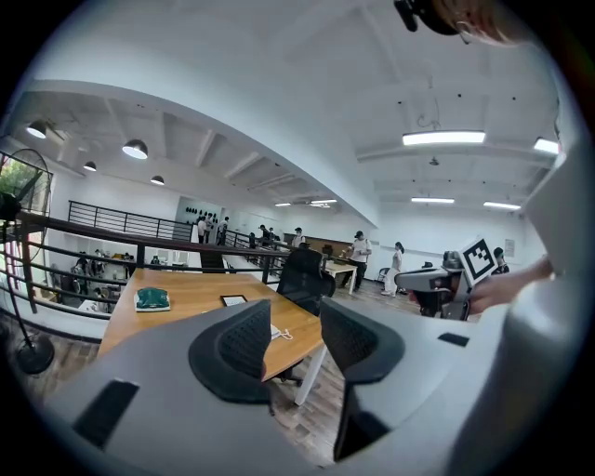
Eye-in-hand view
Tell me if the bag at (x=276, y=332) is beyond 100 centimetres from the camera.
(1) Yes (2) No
(2) No
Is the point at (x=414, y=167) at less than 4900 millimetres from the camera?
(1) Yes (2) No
(1) Yes
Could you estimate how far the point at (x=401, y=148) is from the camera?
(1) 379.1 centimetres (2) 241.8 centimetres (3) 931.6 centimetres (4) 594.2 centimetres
(2) 241.8 centimetres
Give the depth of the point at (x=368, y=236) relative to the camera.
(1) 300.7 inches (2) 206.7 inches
(2) 206.7 inches
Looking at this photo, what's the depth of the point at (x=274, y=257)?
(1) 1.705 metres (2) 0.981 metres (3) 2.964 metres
(1) 1.705 metres
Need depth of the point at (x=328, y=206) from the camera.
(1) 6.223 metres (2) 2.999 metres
(1) 6.223 metres
